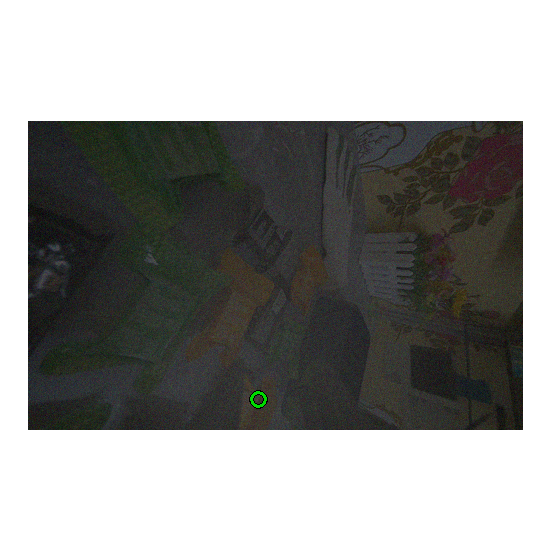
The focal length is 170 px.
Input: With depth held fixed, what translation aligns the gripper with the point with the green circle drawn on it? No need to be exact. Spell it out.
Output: Left: one inch, down: four inches.
